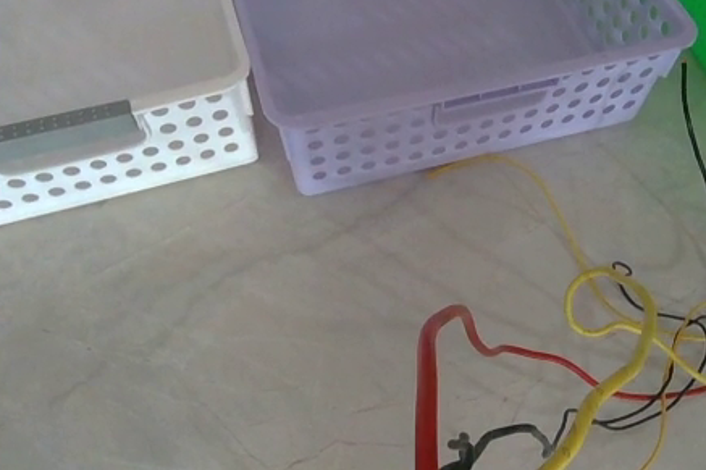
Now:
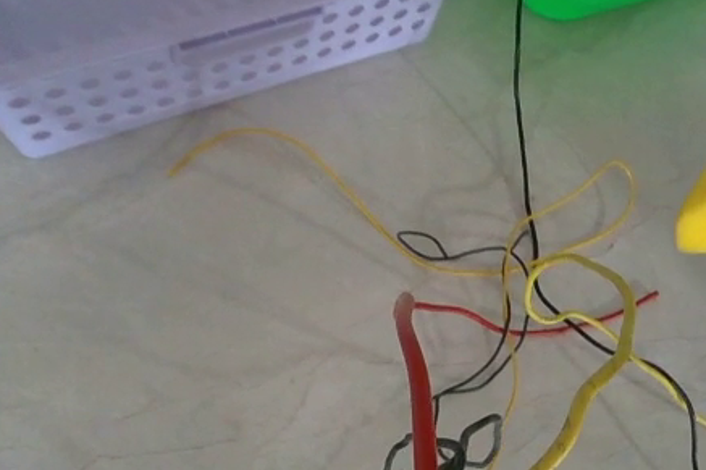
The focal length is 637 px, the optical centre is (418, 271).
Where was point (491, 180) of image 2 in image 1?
[693, 243]
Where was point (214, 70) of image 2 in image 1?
[458, 131]
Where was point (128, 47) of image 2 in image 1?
[408, 103]
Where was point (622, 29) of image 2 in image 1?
out of view
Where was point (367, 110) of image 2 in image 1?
[578, 176]
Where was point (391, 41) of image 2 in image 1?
[604, 118]
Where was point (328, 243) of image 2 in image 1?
[541, 284]
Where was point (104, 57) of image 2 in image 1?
[389, 109]
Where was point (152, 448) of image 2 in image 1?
[381, 440]
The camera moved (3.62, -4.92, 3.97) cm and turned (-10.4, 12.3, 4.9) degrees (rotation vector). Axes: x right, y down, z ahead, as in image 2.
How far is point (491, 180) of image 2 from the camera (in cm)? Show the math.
Same point in image 1: (693, 243)
Lens distortion: small
With the camera's turn undone = (693, 243) rotated by (10.4, -12.3, -4.9) degrees = (539, 113)
Disparity in y = 113 − 180 = -67 px
Pixels from centre = 113 − 271 = -158 px
Depth = (focal length × move down − pixels from centre × move ahead) ÷ disparity = (637 × (-4.92) − (-158) × 3.97) ÷ (-67) = (-3134.04 − (-627.26)) ÷ (-67) = -2506.78 ÷ (-67) = 37.4 cm
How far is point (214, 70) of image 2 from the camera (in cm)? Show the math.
Same point in image 1: (458, 131)
Lens distortion: small
With the camera's turn undone = (458, 131) rotated by (10.4, -12.3, -4.9) degrees = (300, 3)
Disparity in x = 300 − 214 = 86 px
Pixels from centre = 300 − 418 = -118 px
Depth = (focal length × move right − pixels from centre × move ahead) ÷ disparity = (637 × 3.62 − (-118) × 3.97) ÷ 86 = (2305.94 − (-468.46)) ÷ 86 = 2774.4 ÷ 86 = 32.3 cm
